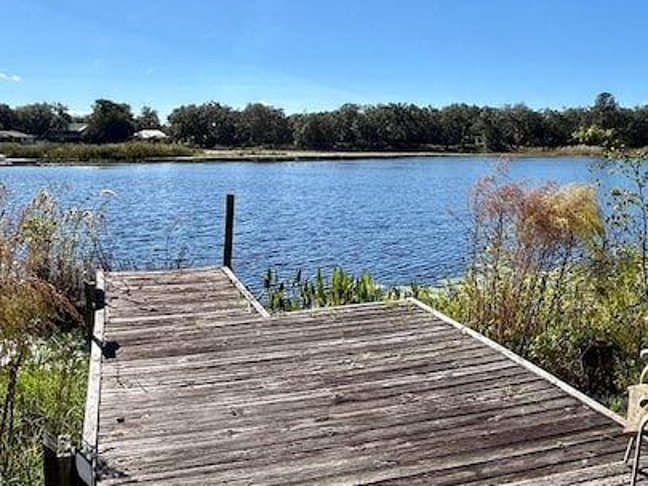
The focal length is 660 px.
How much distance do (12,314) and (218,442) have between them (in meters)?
1.03

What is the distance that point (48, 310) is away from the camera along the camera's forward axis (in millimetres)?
3610

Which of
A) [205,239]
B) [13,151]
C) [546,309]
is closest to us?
[546,309]

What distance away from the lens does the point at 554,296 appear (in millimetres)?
5223

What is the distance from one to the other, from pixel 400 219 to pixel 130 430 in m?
12.1

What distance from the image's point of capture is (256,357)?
4.21 m

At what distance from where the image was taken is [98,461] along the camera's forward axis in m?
2.81

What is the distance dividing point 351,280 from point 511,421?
4.48 metres

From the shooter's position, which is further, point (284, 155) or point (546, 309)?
point (284, 155)

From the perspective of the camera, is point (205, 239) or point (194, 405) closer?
point (194, 405)

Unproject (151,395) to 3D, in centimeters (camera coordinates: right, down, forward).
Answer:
(-90, 80, 358)

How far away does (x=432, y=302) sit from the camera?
6393mm

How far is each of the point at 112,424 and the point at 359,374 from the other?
136 centimetres

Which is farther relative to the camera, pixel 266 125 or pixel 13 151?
pixel 266 125

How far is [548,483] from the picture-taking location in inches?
96.9

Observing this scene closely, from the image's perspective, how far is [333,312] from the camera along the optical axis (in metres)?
5.32

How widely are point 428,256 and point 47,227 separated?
5722mm

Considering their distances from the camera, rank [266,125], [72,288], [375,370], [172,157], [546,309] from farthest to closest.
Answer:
1. [266,125]
2. [172,157]
3. [72,288]
4. [546,309]
5. [375,370]

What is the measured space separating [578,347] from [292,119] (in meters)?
55.5

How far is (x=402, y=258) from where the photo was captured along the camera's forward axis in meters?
10.7

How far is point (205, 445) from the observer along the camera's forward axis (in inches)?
117

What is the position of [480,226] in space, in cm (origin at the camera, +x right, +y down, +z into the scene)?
(132, -14, 548)

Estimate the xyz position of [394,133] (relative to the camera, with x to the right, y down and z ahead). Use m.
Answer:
(5.58, -8.64, 51.78)
